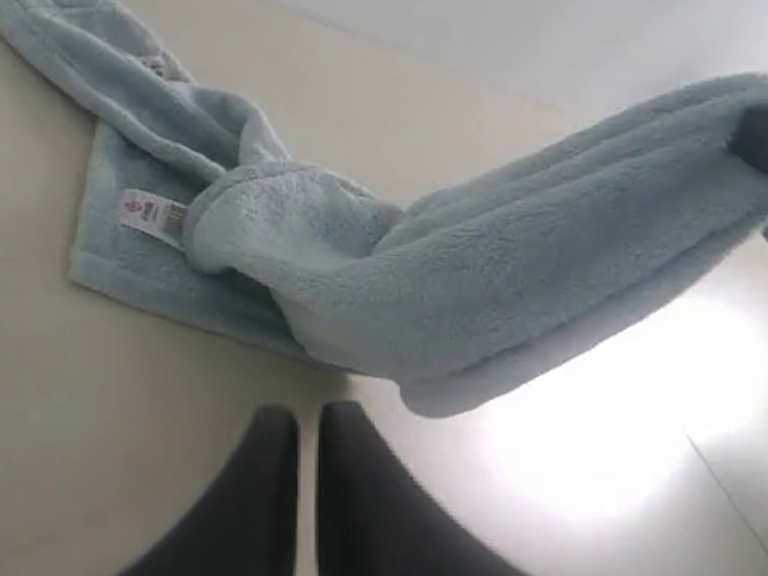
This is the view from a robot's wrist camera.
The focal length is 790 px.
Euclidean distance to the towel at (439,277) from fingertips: 27.9 centimeters.
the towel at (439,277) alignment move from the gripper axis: 6.3 centimeters right, 6.0 centimeters down.
